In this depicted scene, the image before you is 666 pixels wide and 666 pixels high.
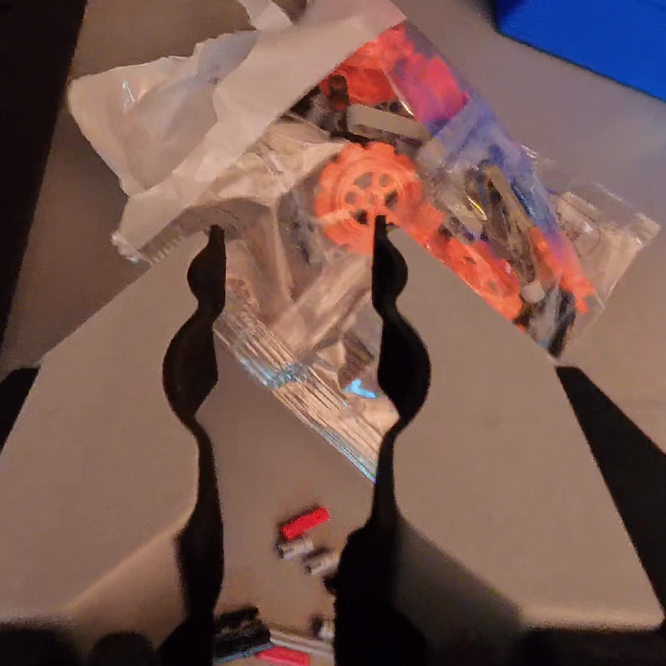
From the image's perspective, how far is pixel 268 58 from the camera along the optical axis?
19.8 centimetres

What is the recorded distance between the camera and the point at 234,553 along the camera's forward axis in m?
0.201

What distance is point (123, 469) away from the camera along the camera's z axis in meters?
0.077

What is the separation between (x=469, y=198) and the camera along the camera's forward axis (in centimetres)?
23.7

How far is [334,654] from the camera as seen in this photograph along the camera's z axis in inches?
8.02

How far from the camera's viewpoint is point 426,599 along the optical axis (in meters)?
0.074

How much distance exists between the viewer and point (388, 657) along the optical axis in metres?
0.205

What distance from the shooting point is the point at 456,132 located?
249 mm

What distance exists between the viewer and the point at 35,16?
206mm
